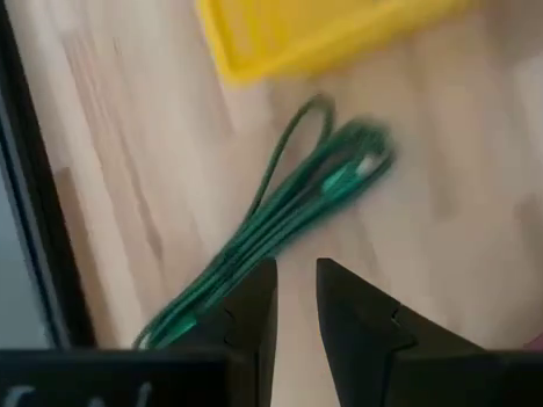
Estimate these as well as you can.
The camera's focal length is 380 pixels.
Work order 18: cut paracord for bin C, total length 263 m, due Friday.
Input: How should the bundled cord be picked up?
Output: Grip it around the middle of the bundle so the loops stay together.
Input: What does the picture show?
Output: A wrist or gripper camera looks down past dark jaws at a bundled green cord on a wooden surface, with part of a yellow plastic object above it.
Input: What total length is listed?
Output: 263 m
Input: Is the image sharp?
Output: No, it is rather soft and blurry, especially toward the top.
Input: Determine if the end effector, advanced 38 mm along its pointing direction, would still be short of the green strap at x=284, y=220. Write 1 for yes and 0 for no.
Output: 1
